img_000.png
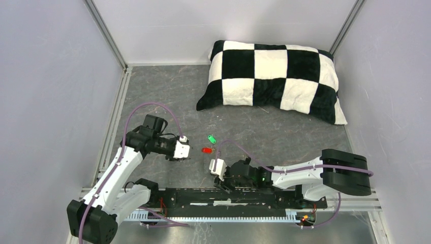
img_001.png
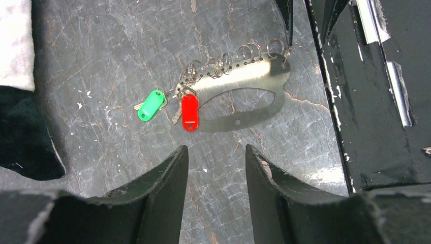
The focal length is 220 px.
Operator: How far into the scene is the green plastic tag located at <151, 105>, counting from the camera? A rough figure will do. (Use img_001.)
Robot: 30 centimetres
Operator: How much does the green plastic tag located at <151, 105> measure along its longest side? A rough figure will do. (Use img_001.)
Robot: 5 centimetres
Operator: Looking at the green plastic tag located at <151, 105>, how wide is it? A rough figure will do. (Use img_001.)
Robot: 2 centimetres
